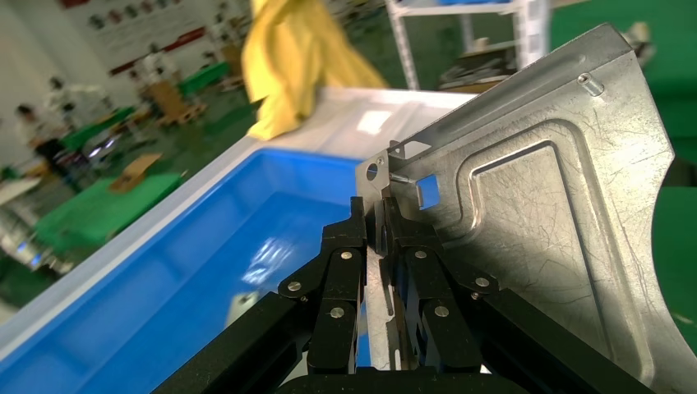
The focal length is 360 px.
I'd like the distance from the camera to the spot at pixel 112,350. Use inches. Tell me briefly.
That's 14.8 inches.
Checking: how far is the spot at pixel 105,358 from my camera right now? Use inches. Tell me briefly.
Looks like 14.6 inches.
